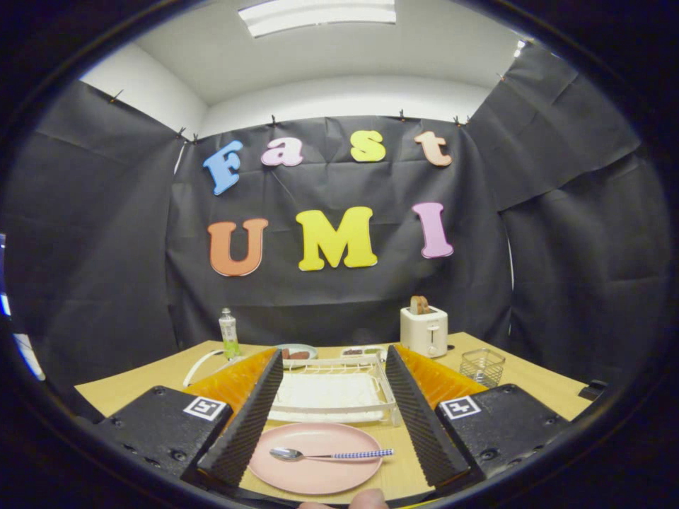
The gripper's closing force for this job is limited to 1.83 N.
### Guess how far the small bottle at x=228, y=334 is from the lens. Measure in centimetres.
66.6 cm

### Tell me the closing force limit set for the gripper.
The closing force is limited to 1.83 N.

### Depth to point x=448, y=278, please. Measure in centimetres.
99.3 cm

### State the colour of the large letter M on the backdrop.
The letter M is yellow.

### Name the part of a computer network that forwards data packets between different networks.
A router

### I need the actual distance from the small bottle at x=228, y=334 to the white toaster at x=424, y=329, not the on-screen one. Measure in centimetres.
63.8 cm

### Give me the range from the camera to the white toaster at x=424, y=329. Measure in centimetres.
61.8 cm

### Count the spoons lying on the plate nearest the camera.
One spoon

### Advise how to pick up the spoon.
Grip it gently by the patterned handle and lift it straight up so it doesn't scrape the plate.

